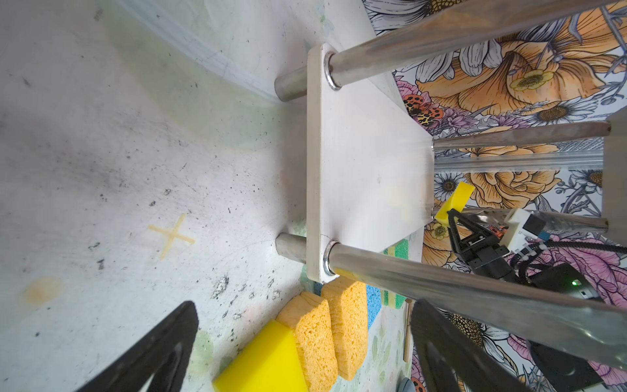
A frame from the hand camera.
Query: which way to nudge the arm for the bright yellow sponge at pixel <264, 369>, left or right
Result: left
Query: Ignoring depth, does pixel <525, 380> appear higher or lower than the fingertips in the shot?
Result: lower
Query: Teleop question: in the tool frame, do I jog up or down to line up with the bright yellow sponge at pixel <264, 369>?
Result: down
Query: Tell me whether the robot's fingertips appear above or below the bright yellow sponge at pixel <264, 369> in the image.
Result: above
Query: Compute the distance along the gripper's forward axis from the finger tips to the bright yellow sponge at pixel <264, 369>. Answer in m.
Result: 0.043 m
